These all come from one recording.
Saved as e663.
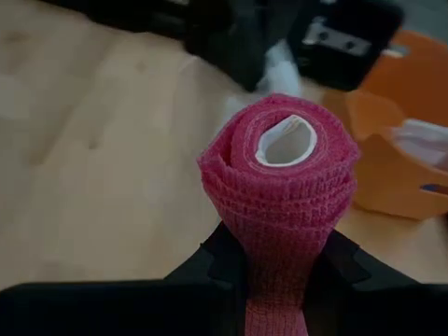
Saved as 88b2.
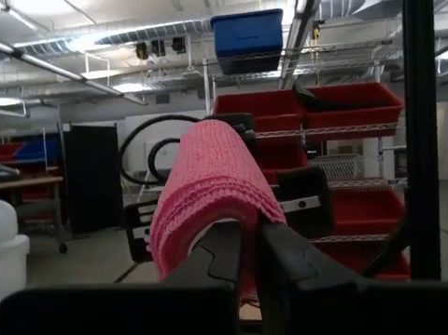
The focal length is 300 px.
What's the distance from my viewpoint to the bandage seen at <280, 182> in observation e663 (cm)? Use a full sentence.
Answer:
Judging by eye, the bandage seen at <280, 182> in observation e663 is 6.8 cm from the camera.
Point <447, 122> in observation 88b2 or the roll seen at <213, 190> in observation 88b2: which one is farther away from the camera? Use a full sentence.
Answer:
Of the two, point <447, 122> in observation 88b2 and the roll seen at <213, 190> in observation 88b2, the farther is point <447, 122> in observation 88b2.
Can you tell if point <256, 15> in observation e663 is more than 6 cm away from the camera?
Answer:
Yes
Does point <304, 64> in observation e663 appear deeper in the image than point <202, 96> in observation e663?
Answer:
No
